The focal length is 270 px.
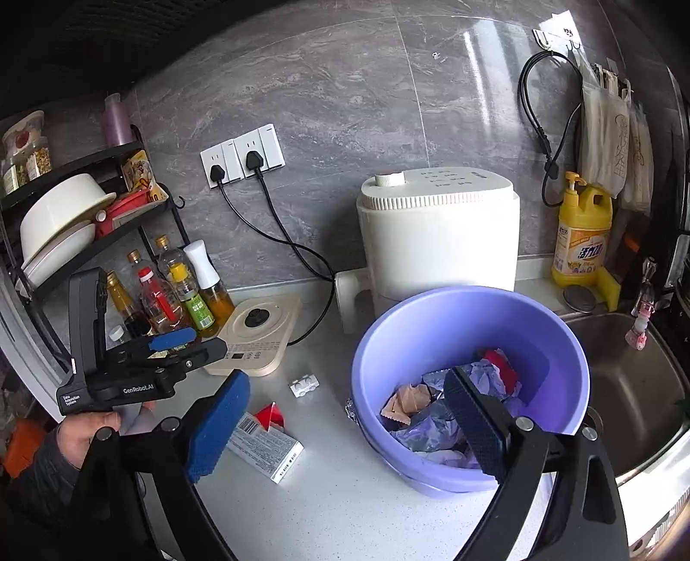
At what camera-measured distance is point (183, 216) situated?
0.528m

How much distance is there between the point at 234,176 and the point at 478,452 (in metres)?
0.549

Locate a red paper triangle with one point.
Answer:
(271, 417)

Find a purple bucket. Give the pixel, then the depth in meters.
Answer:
(431, 328), 0.269 meters

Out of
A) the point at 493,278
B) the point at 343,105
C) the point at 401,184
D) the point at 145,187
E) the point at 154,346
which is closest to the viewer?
the point at 154,346

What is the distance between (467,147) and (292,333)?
0.490 m

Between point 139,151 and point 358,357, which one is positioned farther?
point 139,151

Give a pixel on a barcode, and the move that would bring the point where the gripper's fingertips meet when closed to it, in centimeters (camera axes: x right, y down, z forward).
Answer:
(249, 425), offset (-13.7, 14.7, 19.9)

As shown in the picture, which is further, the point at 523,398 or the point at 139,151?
the point at 139,151

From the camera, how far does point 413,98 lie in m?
0.351

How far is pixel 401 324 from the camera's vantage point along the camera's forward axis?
9.91 inches

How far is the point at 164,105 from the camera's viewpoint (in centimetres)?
36.9

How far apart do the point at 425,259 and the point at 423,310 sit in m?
0.053

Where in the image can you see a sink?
(625, 389)

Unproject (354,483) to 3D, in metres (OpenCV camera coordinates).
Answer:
(0.011, 0.221, 0.256)

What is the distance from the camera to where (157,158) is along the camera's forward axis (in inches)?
17.45

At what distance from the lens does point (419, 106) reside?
35.8 cm

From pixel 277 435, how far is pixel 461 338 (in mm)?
262

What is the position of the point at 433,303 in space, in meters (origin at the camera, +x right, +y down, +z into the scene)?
(0.089, 0.007, 0.257)

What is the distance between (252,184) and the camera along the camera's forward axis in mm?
476

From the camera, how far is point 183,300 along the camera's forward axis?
51.8 cm
